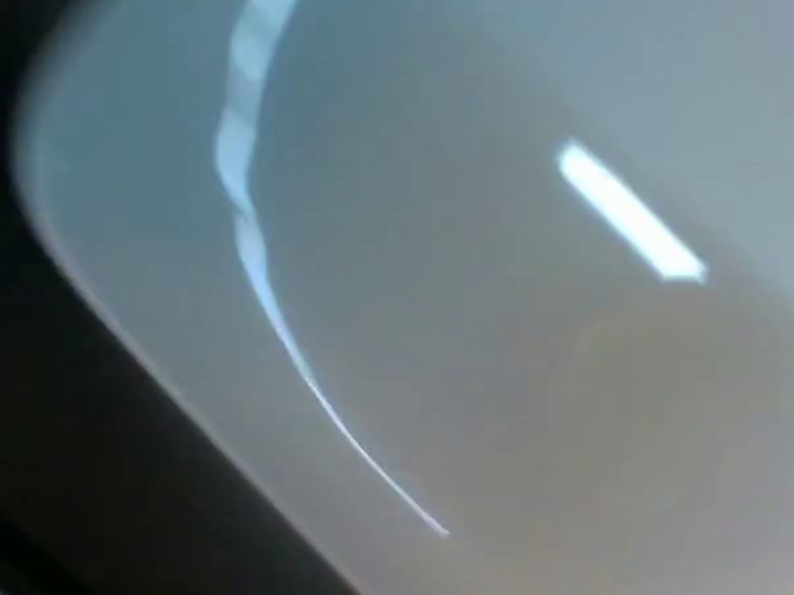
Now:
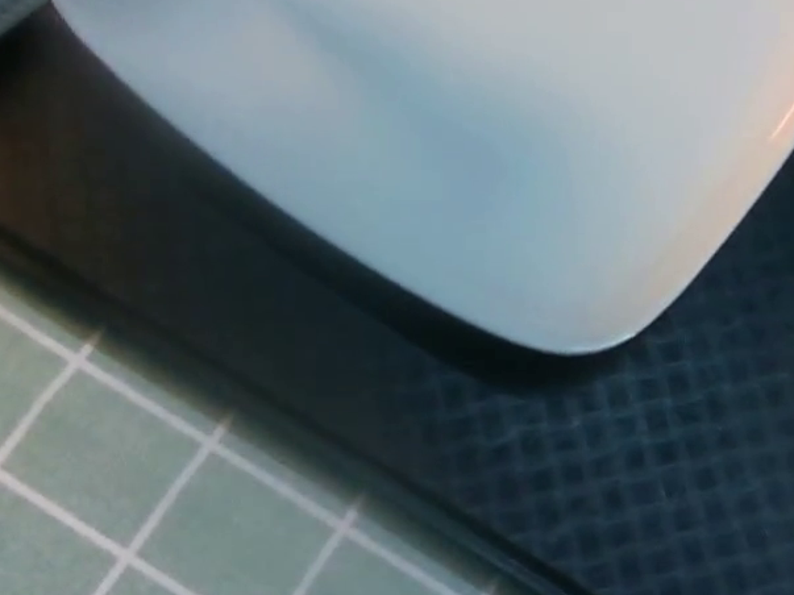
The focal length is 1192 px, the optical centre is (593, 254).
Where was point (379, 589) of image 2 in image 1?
out of view
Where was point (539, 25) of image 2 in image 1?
[649, 158]
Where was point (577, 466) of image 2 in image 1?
out of view
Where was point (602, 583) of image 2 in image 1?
out of view
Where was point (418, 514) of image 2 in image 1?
out of view
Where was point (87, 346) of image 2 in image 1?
out of view
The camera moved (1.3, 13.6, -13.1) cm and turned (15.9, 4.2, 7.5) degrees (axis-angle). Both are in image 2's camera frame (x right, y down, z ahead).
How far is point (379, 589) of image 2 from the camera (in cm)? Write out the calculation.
Match in image 1: out of view, so can't triangulate
Depth by eye: about 35.0 cm
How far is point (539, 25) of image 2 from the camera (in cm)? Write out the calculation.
Match in image 1: (649, 158)
Lens distortion: small
Without the rotation = (649, 158) rotated by (-15.9, -4.2, -7.5) degrees = (570, 490)
Disparity in y = 490 - 25 = 465 px
Pixels from centre = 490 - 254 = 236 px
Depth = (focal length * move down - pixels from centre * move ahead) / disparity = (1192 * 13.6 - 236 * (-13.1)) / 465 = (16211.2 - (-3091.6)) / 465 = 19302.8 / 465 = 41.5 cm
